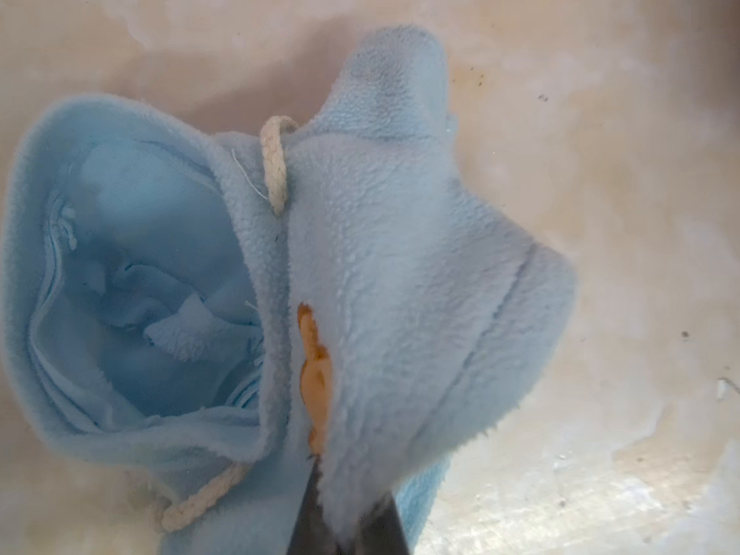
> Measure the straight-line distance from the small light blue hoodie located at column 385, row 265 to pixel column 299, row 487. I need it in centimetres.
about 5.1 cm
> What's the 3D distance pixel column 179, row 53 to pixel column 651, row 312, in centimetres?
about 21.1 cm
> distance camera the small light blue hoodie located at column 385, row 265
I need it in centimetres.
about 9.1 cm
